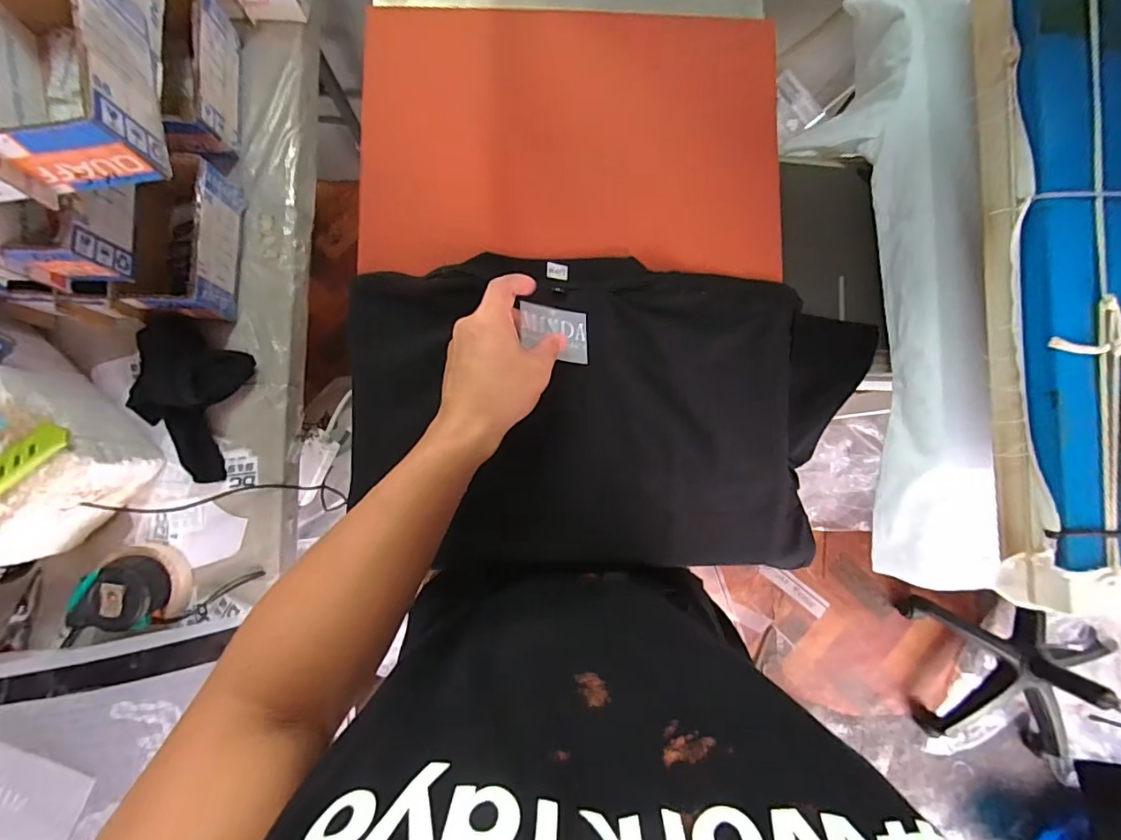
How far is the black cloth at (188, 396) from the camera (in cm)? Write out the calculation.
Endpoints: (230, 349), (193, 482)
Real size ≈ 15.0 cm
Apparent size = sqrt((230 - 193)^2 + (482 - 349)^2) = 138 px
Focal length ≈ 490 px
Depth = focal length * real size / apparent size = 490 * 15.0 / 138 = 53.3 cm
